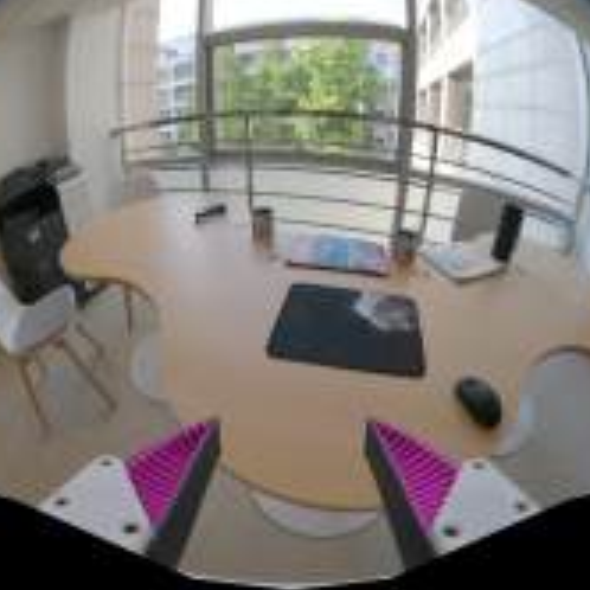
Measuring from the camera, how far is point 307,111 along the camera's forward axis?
1.874 metres

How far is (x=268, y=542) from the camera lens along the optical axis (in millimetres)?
825

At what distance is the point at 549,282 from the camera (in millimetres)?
816

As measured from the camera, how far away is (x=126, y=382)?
138.1cm

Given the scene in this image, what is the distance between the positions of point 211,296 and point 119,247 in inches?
20.40

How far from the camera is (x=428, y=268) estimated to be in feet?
2.750

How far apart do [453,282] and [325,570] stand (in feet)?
3.358

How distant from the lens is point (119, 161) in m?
2.348

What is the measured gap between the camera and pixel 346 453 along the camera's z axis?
1.292 ft

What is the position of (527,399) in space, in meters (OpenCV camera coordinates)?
(1.305, 0.566, 1.288)

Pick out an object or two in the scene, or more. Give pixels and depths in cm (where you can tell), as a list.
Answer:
- round wooden table [215,357]: 54.7 cm
- black mouse [478,399]: 42.6 cm
- small cup [261,225]: 94.6 cm
- black speaker [506,232]: 86.6 cm
- dark mouse mat [346,328]: 61.5 cm
- black printer [30,225]

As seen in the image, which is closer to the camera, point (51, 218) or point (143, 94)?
point (51, 218)

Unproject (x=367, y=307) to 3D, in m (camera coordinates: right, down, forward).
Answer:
(0.161, 0.026, 0.674)

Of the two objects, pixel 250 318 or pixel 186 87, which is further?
pixel 186 87

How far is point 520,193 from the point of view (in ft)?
6.034

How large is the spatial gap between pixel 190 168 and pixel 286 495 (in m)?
2.576

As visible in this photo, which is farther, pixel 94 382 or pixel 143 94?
pixel 143 94

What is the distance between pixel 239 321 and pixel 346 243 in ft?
1.521
